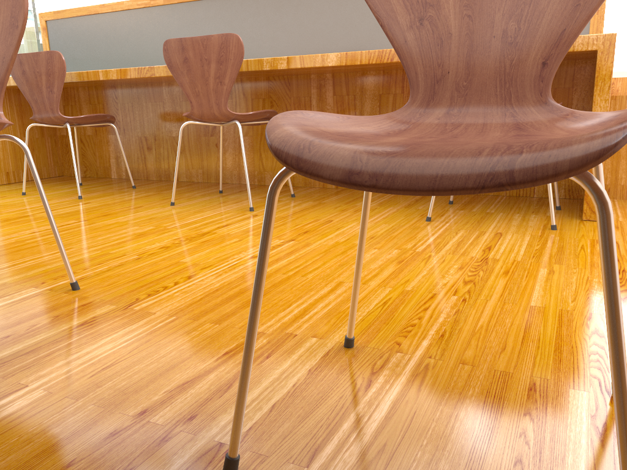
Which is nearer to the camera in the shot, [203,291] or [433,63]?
[433,63]

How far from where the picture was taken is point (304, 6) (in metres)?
2.65

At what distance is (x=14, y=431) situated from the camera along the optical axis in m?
0.71

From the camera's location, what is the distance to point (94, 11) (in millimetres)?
3220

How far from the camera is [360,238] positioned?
86 centimetres

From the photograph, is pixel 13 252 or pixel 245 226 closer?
pixel 13 252

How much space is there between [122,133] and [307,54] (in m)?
1.30

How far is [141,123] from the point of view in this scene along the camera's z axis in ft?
10.5

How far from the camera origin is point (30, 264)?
151 cm

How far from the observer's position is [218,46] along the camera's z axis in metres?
2.09

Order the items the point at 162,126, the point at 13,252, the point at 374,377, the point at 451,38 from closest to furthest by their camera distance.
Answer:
1. the point at 451,38
2. the point at 374,377
3. the point at 13,252
4. the point at 162,126

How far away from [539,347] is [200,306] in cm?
66

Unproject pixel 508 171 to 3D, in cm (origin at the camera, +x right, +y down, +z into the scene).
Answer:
(16, -5, 44)

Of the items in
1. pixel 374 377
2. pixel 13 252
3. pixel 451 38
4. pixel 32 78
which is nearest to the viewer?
pixel 451 38

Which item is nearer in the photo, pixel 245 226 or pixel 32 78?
pixel 245 226

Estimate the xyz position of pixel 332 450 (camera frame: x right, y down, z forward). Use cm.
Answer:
(2, 26, 66)

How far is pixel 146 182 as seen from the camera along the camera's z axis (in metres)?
3.18

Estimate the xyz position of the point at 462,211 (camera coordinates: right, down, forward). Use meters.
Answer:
(0.57, -0.09, 2.08)

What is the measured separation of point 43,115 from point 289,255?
1.80 m

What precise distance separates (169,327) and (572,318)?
2.52 ft

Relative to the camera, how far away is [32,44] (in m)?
7.04

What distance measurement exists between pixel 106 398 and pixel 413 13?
70 cm

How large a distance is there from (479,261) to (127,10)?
2.65 metres
